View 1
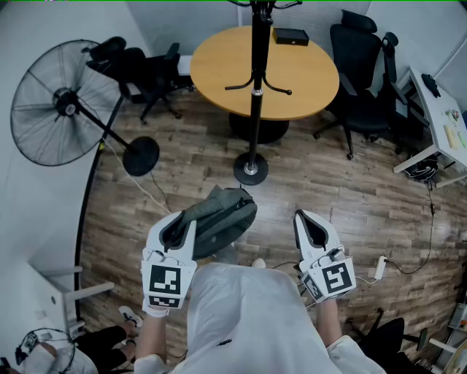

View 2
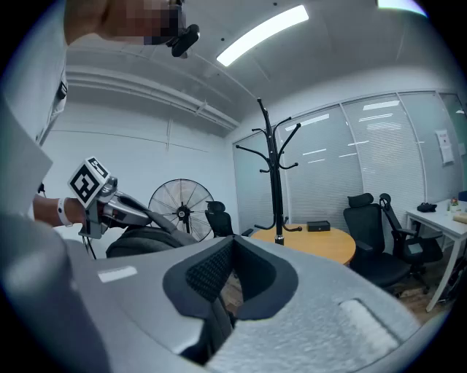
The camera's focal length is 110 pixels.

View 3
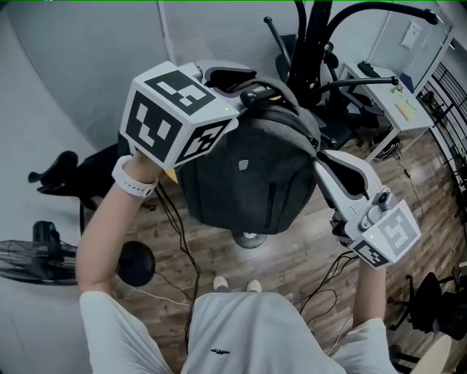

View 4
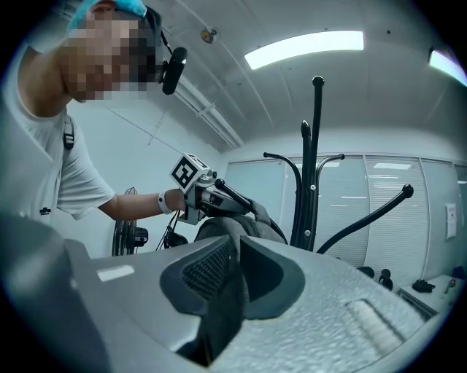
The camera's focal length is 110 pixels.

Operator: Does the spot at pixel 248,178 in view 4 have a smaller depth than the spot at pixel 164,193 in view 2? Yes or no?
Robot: no
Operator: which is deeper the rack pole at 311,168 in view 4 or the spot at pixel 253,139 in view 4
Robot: spot at pixel 253,139 in view 4
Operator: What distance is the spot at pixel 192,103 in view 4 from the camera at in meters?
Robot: 1.29
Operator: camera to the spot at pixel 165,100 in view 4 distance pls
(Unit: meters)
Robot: 1.32
